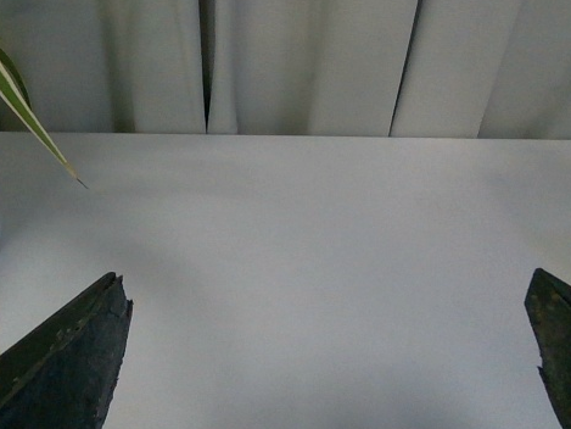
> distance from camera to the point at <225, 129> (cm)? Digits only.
53.5
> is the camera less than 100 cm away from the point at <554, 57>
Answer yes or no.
Yes.
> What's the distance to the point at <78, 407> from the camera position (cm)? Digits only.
8.1
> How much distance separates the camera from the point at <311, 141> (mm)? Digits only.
541
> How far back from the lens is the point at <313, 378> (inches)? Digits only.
11.8
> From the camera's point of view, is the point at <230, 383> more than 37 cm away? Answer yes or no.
No.
